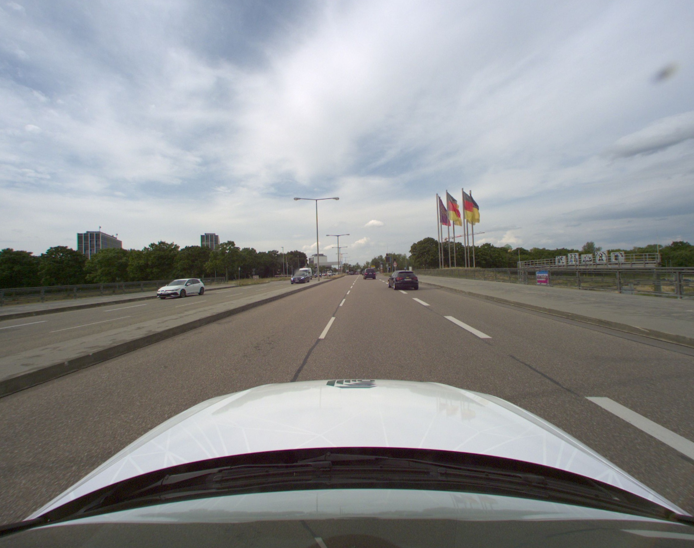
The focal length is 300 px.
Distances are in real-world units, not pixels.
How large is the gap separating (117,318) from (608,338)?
1522 cm

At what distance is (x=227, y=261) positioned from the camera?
70.4m

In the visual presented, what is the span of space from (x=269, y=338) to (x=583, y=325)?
7673 millimetres

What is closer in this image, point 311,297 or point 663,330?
point 663,330

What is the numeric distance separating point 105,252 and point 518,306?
99420 millimetres

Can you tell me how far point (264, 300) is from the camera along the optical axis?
1367 centimetres

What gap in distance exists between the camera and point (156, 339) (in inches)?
252

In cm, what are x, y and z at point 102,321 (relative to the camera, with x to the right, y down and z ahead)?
(-894, 170, 1084)

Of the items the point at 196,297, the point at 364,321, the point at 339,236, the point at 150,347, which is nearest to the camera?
the point at 150,347

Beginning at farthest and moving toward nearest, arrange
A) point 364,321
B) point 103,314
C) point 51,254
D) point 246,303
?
point 51,254
point 103,314
point 246,303
point 364,321

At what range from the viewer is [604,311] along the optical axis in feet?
27.3

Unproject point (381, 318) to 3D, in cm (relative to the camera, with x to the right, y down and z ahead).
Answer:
(102, 132, 896)

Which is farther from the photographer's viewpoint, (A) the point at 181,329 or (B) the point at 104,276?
(B) the point at 104,276

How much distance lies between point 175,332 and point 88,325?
526 centimetres

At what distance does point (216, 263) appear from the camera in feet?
230

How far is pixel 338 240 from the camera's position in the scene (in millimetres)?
71284

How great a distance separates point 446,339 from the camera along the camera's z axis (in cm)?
617

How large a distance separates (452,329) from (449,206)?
68734 mm

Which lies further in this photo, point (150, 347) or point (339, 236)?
point (339, 236)

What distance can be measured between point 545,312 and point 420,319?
4.32 metres

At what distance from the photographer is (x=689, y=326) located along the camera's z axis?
605cm

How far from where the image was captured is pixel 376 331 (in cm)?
710

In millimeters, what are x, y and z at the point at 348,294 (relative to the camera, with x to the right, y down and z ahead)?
(83, 1223, 18391)
